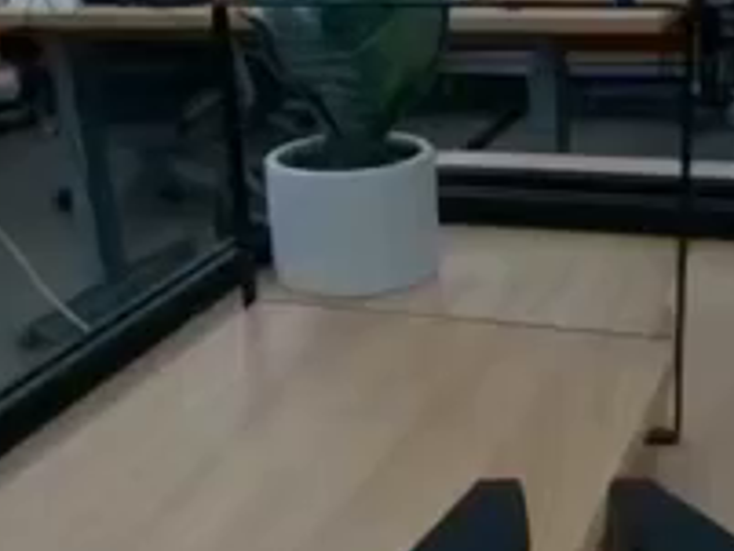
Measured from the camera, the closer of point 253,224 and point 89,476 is point 89,476.
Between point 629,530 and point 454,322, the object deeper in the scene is point 454,322.
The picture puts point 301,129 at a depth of 77.0 centimeters.
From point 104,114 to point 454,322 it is 301.6 centimeters.
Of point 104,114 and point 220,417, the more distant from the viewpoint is point 104,114.
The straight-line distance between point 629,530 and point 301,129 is 69.1 centimeters.
